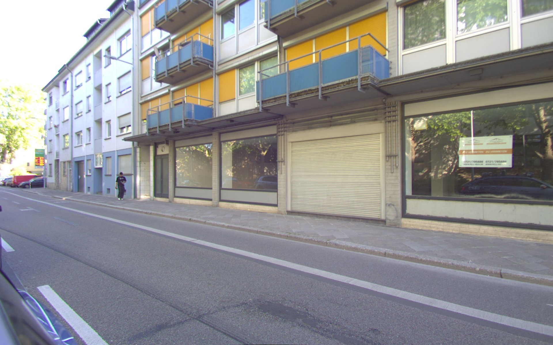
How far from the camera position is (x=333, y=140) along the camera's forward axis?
30.3ft

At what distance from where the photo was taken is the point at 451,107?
7084mm

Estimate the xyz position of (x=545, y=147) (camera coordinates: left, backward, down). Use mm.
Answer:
(-15267, -16049, -1314)

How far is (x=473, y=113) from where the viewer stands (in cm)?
721

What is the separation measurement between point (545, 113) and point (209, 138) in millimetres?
11788

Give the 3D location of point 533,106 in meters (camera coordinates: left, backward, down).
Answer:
(-5.99, -6.58, -1.45)

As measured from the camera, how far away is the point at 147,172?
18.8 metres

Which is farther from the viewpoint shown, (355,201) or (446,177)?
(446,177)

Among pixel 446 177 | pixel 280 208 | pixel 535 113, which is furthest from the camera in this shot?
pixel 446 177

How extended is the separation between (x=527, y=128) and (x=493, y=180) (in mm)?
9430

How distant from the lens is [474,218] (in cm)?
675

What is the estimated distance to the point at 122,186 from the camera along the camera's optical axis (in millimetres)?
18538

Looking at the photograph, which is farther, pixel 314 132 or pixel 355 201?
pixel 314 132

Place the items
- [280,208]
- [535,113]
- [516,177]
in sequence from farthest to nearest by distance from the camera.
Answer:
[516,177]
[280,208]
[535,113]

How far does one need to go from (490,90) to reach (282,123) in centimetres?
602

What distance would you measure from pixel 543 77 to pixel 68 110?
1446 inches

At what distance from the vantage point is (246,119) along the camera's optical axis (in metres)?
11.1

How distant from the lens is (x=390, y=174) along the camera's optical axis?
7.95m

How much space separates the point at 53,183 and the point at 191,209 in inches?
1221

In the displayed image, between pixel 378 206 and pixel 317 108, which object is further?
pixel 317 108

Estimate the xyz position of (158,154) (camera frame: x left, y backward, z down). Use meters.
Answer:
(6.75, -17.05, -0.99)

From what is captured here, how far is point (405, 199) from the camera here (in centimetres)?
767

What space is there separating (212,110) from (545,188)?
18629mm
